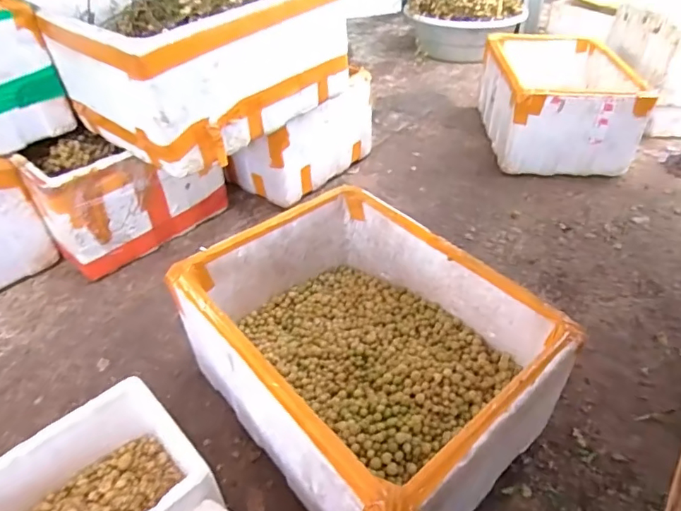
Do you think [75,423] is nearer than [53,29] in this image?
Yes

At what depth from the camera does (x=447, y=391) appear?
0.810 m

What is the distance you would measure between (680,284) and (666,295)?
2.62 inches

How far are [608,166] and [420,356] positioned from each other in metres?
1.084

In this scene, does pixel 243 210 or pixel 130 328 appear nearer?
pixel 130 328

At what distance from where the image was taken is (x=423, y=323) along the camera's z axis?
0.955 m

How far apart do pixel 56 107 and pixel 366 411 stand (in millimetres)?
1001

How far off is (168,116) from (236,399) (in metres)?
0.565

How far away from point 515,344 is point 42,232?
1.092 m

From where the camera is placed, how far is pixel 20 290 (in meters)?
1.197

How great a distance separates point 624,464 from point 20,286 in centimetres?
134.7

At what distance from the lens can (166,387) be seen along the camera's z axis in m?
1.030

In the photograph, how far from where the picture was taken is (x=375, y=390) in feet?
2.691

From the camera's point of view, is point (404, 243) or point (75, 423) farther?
point (404, 243)

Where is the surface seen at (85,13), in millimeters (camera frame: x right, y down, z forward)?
(-533, -512, 1055)

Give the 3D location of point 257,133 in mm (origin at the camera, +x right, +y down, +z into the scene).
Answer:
(-195, -296, 1187)

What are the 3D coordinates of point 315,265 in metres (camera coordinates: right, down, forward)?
(-0.052, 0.020, 1.113)

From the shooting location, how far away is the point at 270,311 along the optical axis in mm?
1041

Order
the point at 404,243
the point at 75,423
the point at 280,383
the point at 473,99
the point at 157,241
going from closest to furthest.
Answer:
the point at 280,383 → the point at 75,423 → the point at 404,243 → the point at 157,241 → the point at 473,99

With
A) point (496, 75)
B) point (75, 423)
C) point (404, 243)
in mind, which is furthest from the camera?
point (496, 75)

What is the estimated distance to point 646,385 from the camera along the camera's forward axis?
38.89 inches

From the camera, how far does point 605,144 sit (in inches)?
57.72

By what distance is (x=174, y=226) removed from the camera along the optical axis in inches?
52.41
